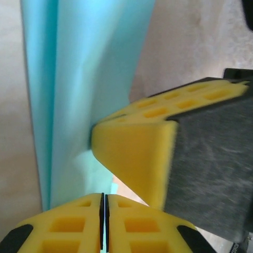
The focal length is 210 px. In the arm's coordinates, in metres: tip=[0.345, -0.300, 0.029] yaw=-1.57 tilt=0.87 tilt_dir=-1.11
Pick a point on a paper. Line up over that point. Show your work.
Paper: at (81, 79)
Where the gripper would land: (89, 196)
Error right in the picture: about -0.009 m
Error up in the picture: about 0.055 m
Picture right, in the arm's axes = (cos(yaw), sin(yaw)) = (cos(-1.57), sin(-1.57)) = (0.001, -1.000)
Picture up, in the arm's axes = (-sin(yaw), cos(yaw)) = (1.000, 0.001)
Move = error right * picture right + error up * picture up = -0.009 * (0.001, -1.000) + 0.055 * (1.000, 0.001) = (0.055, 0.009) m
New position = tip + move = (0.345, -0.300) + (0.055, 0.009) = (0.400, -0.291) m
Length of the move = sqrt(0.055^2 + 0.009^2) = 0.056 m
Lined up before moving (within 0.02 m)? 0.056 >= 0.02, so no
